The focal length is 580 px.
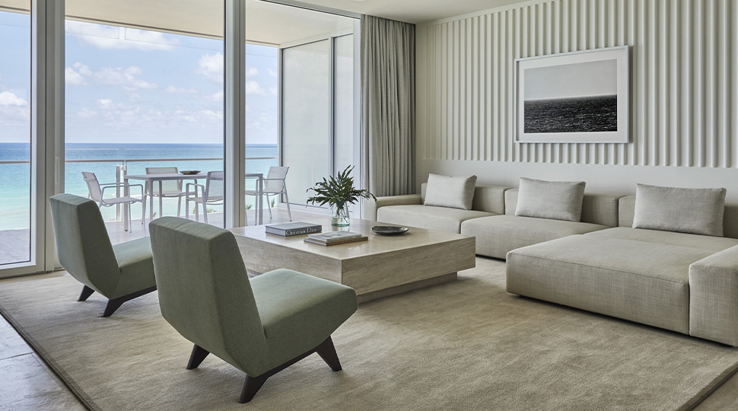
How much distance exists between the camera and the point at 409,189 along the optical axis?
7109 mm

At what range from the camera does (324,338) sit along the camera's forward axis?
2498 millimetres

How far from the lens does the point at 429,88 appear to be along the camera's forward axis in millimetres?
6898

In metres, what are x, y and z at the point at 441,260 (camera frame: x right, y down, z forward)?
(0.51, 0.39, 4.05)

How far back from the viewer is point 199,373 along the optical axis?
2588 millimetres

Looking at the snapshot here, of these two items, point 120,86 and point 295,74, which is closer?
point 120,86

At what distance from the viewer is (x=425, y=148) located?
702 centimetres

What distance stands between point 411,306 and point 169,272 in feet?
5.69

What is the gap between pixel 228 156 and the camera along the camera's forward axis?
5.55 meters

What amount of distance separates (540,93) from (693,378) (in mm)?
3726

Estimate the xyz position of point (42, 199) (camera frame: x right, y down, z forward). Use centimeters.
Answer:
(-257, -5, 455)

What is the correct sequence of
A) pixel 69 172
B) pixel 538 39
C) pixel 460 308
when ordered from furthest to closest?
pixel 538 39
pixel 69 172
pixel 460 308

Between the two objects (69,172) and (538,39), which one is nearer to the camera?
(69,172)

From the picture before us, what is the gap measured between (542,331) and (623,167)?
2642mm

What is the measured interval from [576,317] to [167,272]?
2.35m

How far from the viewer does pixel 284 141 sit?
19.9 feet

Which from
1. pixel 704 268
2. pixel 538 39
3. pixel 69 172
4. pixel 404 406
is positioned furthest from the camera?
pixel 538 39

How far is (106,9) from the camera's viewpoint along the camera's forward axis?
484cm

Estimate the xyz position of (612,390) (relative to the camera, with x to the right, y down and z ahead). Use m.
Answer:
(1.00, 0.76, 2.38)

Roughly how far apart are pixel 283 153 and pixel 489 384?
4122 mm

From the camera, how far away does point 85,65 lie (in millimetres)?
4738

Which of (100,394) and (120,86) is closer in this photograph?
(100,394)

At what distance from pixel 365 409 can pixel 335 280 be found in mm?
1342
